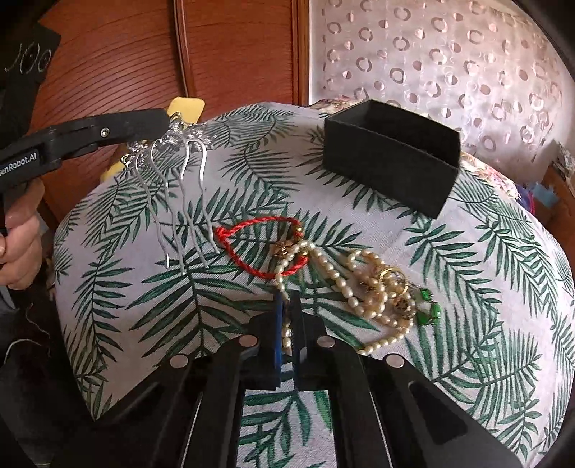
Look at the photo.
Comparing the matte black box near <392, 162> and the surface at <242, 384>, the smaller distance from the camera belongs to the surface at <242, 384>.
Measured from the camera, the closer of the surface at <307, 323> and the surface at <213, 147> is the surface at <307, 323>.
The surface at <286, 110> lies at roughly three hundred sixty-two millimetres from the camera.
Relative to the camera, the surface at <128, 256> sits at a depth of one hundred fifty-nine millimetres.
